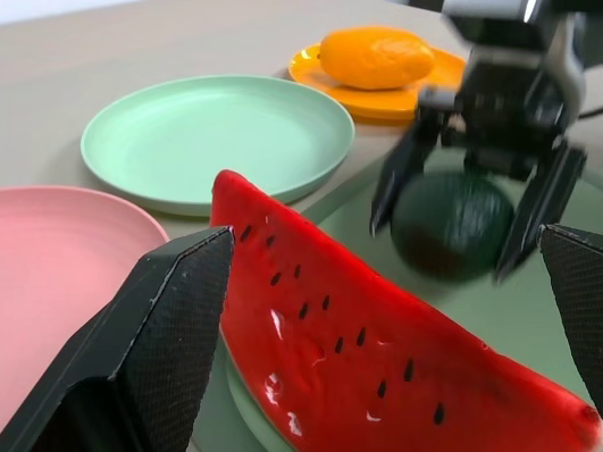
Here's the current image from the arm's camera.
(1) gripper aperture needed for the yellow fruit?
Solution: around 59 mm
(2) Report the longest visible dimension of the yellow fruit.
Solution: around 112 mm
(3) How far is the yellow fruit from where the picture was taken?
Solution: around 415 mm
